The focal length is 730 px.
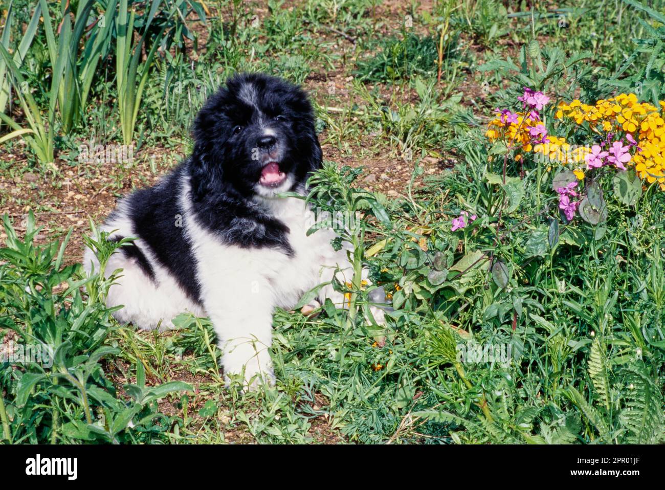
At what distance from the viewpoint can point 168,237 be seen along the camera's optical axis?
12.0 feet

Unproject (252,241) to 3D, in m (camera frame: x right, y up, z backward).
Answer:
(-0.36, 0.02, -3.37)

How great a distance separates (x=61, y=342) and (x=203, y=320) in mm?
1057

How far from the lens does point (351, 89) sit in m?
5.38

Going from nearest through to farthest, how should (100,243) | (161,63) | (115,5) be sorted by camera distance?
(100,243) < (115,5) < (161,63)

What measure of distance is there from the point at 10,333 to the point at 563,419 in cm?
256

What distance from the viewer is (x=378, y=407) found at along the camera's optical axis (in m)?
2.97

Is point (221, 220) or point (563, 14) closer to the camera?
point (221, 220)

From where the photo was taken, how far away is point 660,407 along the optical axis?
252cm

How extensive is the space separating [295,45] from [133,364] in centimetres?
325

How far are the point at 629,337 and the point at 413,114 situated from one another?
7.78 ft

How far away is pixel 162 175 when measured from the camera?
4.80 metres

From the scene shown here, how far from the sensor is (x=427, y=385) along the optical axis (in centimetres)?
298

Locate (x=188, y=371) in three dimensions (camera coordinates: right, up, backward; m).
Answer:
(-0.68, -0.59, -3.44)

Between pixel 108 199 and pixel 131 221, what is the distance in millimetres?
910

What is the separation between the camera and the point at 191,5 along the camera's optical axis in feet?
15.8

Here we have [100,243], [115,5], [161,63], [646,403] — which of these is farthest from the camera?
[161,63]

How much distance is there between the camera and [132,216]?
3.90 metres

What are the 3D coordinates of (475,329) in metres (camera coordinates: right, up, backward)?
(0.64, -0.38, -3.31)

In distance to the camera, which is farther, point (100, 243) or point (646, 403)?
point (100, 243)

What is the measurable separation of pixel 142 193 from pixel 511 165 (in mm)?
1980

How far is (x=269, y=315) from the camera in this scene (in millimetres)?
3400
